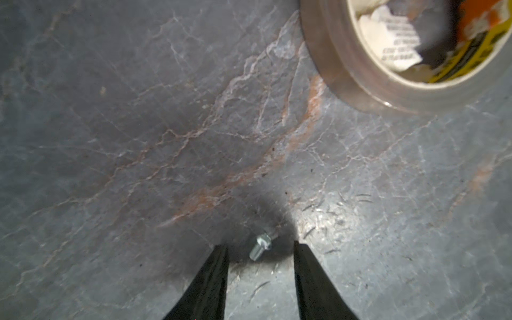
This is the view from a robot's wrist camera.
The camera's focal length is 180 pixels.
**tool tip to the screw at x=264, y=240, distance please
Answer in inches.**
0.3

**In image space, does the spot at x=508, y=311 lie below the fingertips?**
yes

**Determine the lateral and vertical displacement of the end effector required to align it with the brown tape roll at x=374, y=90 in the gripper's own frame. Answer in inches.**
right 1.8; up 3.1

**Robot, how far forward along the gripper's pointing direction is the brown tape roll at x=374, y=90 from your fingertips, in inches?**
0.5

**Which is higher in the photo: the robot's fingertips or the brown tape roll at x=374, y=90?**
the brown tape roll at x=374, y=90

